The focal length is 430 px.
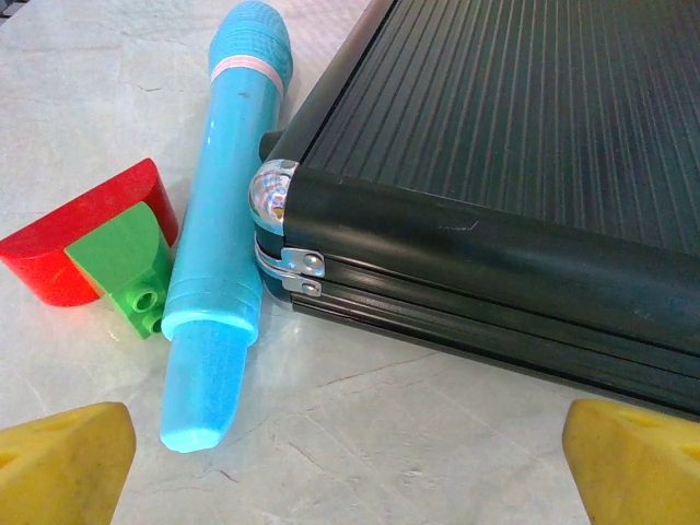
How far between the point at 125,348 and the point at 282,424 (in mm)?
66

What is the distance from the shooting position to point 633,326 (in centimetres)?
11.0

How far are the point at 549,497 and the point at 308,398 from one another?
3.22 inches

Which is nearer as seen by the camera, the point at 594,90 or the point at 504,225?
the point at 504,225

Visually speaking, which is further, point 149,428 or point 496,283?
point 149,428

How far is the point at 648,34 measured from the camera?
178mm

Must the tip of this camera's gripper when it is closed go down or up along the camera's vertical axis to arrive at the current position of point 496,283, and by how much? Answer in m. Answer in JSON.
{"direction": "up", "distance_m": 0.030}

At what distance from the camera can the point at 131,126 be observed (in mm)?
240

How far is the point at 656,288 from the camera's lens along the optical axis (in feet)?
0.339

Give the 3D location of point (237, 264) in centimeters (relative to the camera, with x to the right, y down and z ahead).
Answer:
(-3.6, 0.0, 14.5)

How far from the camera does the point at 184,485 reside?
0.431ft

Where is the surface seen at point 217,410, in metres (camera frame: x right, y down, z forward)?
(-0.037, 0.043, 0.126)

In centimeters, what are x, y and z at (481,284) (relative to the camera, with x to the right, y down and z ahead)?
(3.7, 0.6, 11.5)

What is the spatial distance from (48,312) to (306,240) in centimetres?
11.7

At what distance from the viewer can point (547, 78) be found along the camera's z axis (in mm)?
154

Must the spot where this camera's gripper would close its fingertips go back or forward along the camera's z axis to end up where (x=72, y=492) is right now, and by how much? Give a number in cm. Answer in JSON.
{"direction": "back", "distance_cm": 1.8}

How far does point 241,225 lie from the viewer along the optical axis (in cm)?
15.1

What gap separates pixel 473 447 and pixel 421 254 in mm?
72

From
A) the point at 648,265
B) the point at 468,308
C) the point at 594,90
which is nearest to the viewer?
the point at 648,265

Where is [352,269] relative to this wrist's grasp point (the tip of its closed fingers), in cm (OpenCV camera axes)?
(0.2, -3.4, 3.4)

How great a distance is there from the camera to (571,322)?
11.6cm

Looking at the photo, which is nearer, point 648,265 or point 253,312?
point 648,265

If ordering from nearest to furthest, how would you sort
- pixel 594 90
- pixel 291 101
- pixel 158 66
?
pixel 594 90, pixel 291 101, pixel 158 66

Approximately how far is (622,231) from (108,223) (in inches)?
6.35

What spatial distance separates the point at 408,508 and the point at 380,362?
4.8 centimetres

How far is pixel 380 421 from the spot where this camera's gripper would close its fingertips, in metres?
0.056

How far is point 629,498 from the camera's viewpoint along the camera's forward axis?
7.4 centimetres
